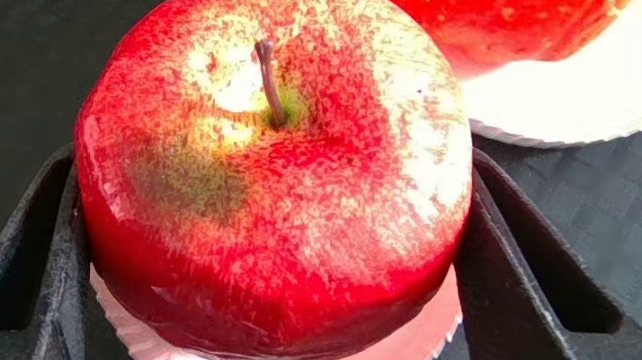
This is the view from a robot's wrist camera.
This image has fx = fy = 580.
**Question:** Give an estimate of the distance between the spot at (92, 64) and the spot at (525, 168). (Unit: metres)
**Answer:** Approx. 0.130 metres

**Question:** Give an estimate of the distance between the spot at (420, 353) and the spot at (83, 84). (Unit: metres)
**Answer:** Approx. 0.123 metres

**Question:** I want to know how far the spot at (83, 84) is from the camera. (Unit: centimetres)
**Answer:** Approx. 17.1 centimetres

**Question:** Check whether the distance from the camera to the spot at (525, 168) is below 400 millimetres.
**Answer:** Yes

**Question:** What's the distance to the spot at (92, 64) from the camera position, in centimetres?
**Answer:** Approx. 17.4 centimetres

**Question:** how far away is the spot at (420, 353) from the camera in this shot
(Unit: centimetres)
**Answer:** Approx. 12.9 centimetres

